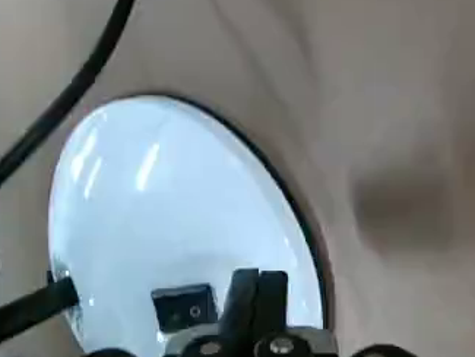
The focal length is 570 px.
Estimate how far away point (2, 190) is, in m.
0.30
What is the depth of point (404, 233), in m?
0.17
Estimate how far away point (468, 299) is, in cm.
16.0
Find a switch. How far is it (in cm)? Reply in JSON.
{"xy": [186, 305], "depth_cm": 18.6}
